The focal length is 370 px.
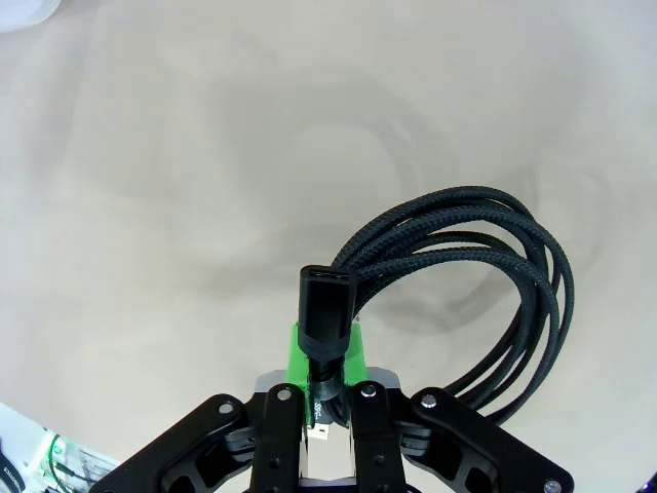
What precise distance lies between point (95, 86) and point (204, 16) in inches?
2.97

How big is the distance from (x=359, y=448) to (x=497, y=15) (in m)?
0.217

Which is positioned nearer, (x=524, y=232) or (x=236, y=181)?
(x=524, y=232)

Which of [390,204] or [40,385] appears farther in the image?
[40,385]

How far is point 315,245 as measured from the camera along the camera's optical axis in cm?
20.6

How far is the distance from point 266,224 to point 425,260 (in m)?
0.105

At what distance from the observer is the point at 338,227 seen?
0.203m

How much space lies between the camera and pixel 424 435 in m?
0.093

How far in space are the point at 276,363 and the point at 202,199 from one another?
112mm

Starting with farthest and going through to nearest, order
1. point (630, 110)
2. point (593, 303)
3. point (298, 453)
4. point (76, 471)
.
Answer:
point (76, 471) > point (593, 303) > point (630, 110) > point (298, 453)

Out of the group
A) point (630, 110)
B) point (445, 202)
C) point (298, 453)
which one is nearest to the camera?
point (298, 453)

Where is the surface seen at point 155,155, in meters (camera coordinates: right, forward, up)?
(-0.095, 0.187, 0.054)

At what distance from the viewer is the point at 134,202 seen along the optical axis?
19.6 centimetres

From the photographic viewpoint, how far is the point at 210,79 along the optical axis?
0.175 m

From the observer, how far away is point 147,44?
16.6 centimetres

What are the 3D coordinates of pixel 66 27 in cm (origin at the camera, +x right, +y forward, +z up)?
(-16.0, 15.7, 13.9)

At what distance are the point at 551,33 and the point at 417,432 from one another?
8.81 inches

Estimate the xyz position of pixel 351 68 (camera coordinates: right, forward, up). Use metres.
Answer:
(0.013, 0.175, 0.095)

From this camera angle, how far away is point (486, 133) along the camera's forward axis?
0.612 feet

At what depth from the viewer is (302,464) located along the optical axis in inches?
3.16

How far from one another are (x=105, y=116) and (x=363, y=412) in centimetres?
20.2

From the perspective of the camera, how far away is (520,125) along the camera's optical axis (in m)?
0.185

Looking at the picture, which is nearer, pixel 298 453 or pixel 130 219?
pixel 298 453
